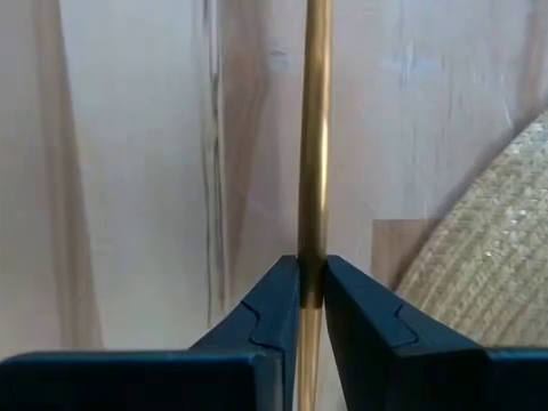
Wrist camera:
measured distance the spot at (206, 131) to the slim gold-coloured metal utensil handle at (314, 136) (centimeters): 3.2
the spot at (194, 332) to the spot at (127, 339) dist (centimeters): 2.4
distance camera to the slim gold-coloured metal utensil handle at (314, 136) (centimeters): 10.5
